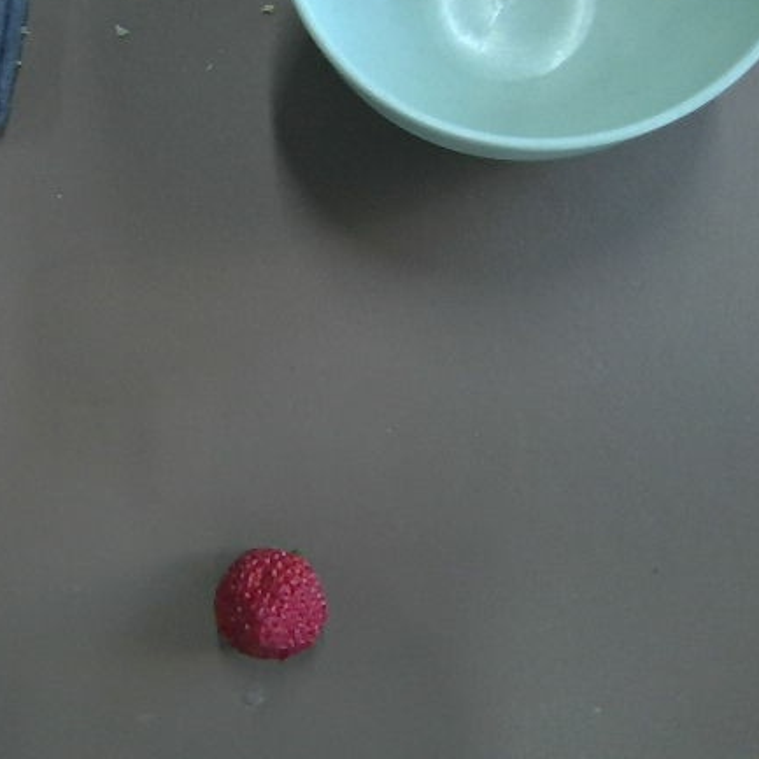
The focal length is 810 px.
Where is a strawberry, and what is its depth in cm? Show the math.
Location: (270, 602)
Endpoints: (214, 603), (325, 603)
Apparent size = 325 - 214 = 111 px
Actual size ≈ 3.2 cm
Distance from the camera = focal length × actual size / apparent size = 810 × 3.2 / 111 = 23.4 cm
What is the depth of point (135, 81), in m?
0.271
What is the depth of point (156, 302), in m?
0.263
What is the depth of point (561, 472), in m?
0.245
